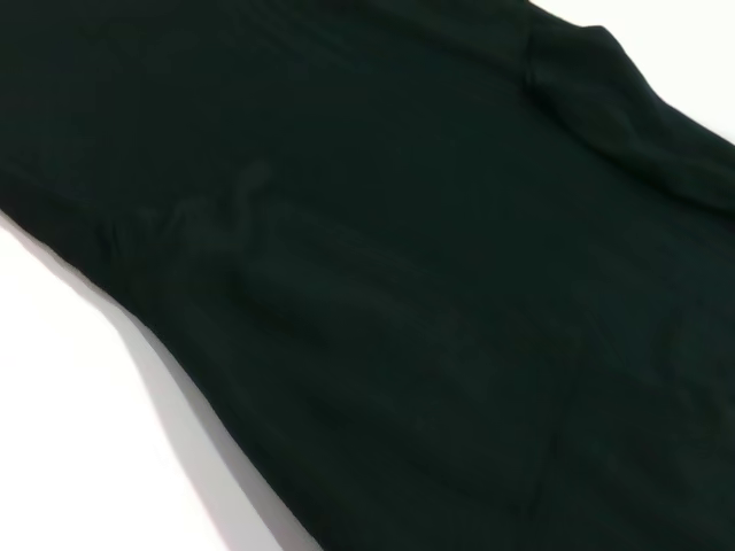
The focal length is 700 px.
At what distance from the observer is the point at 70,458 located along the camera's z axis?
218 millimetres

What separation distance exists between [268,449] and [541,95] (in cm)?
35.0

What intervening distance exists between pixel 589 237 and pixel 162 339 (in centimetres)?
24.2

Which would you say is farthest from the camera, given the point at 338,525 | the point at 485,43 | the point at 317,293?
the point at 485,43

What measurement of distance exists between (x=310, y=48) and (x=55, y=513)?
1.079 ft

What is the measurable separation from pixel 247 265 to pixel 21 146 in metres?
0.114

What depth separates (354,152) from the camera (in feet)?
1.236

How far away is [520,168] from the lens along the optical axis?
1.373 ft

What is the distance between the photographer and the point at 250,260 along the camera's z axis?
281 millimetres

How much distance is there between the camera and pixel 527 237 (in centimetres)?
36.9

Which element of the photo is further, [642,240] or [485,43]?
[485,43]

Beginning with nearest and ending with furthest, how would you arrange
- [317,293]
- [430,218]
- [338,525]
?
[338,525] → [317,293] → [430,218]

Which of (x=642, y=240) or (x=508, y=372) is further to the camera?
(x=642, y=240)

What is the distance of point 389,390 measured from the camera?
261 millimetres

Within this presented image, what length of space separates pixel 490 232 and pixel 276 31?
20.4 centimetres

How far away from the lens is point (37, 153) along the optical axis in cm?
30.0

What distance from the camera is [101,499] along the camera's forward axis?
0.212 m

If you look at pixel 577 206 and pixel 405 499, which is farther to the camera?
pixel 577 206

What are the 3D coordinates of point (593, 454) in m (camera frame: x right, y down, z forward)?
(0.089, 0.067, 0.269)

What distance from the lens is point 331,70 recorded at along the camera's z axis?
17.04 inches

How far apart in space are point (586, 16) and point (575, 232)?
1.148 ft

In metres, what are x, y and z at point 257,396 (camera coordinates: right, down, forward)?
(-0.036, 0.042, 0.247)

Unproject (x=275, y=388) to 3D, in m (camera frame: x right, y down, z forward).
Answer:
(-0.030, 0.039, 0.252)
